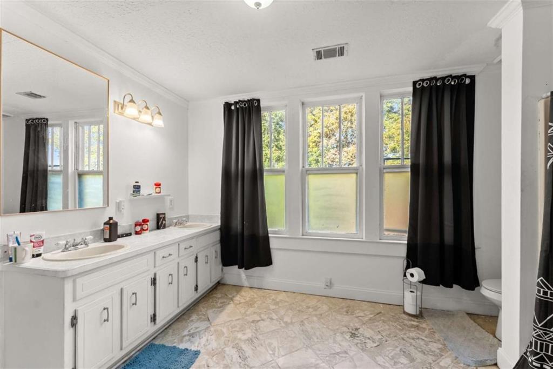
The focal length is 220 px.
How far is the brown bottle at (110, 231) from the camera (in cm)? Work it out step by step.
Edges: (110, 216), (110, 242)
Physical span ≈ 22.5 cm
Span in the image = 242 - 216 = 26 px
Distance = focal length × physical span / span in the image = 220 × 22.5 / 26 = 190.4 cm
